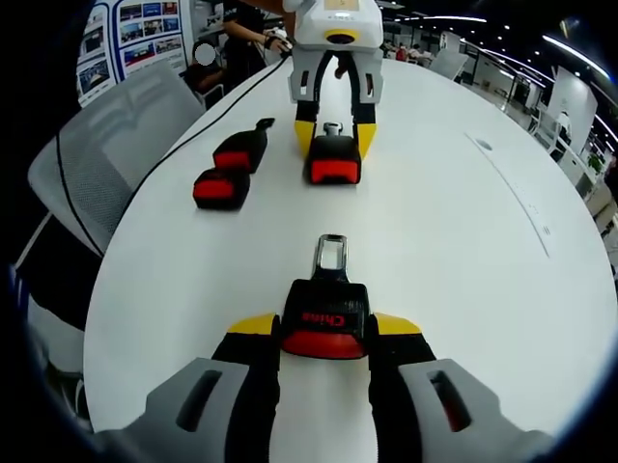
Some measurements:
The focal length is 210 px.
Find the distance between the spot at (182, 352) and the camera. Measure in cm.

Maybe 10.9 cm.

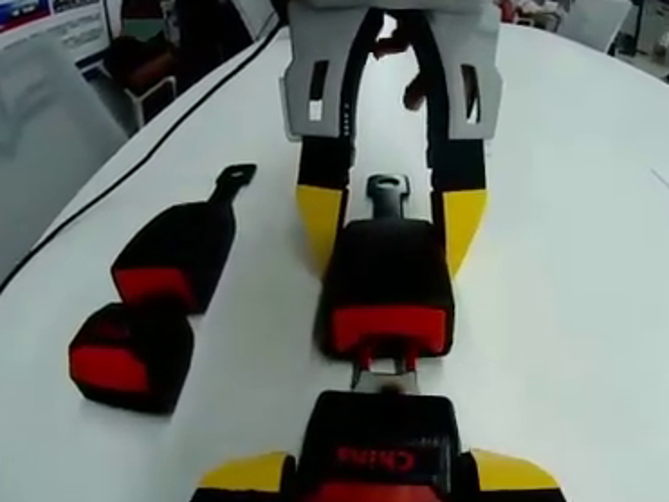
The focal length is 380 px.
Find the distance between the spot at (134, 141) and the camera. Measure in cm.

Maybe 42.1 cm.

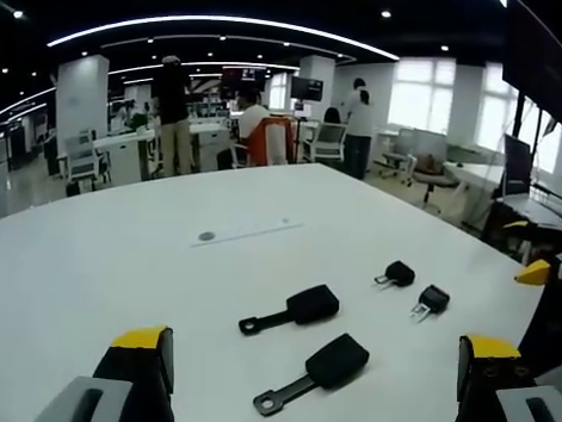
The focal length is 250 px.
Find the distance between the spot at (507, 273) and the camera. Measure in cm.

Maybe 42.9 cm.

